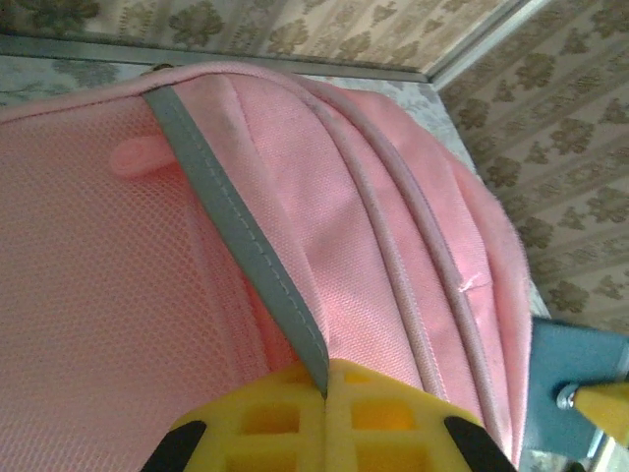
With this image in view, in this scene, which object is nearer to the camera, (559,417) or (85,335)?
(85,335)

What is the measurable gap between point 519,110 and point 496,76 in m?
0.085

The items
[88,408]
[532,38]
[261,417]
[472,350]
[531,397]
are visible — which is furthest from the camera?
[532,38]

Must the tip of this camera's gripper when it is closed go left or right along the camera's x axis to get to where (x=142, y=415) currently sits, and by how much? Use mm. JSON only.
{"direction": "left", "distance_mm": 48}

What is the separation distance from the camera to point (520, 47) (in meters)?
0.722

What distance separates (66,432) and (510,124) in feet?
2.796

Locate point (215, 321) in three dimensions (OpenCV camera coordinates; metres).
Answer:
(-0.027, 0.022, 0.099)

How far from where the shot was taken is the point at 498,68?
0.758m

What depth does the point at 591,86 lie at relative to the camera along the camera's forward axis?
65.5 centimetres

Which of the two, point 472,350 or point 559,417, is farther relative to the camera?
point 559,417

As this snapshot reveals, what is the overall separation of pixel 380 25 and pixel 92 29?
0.418 meters

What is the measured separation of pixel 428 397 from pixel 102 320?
85 mm

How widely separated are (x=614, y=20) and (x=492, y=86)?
0.206m

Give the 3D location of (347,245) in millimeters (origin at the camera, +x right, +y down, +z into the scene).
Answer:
(9, 3, 121)

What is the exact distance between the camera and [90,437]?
0.321ft

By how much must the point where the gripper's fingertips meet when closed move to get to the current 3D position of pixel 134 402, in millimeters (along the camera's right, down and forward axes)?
(-50, 9, 6)

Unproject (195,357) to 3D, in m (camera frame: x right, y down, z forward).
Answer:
(-0.032, 0.032, 0.101)

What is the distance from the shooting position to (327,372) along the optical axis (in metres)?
0.079

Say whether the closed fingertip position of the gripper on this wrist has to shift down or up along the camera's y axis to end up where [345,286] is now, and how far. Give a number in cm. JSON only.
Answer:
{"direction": "up", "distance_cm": 2.0}

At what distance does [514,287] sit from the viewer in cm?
16.0

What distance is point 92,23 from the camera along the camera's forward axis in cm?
39.9

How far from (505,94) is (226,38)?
560 millimetres

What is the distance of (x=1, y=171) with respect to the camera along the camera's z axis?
10.1cm

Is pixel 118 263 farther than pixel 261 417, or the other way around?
pixel 118 263

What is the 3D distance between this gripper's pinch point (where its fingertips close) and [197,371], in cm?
3.4

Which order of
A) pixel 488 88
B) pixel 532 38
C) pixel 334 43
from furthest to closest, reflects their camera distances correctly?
1. pixel 488 88
2. pixel 532 38
3. pixel 334 43

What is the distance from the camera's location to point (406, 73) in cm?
78.1
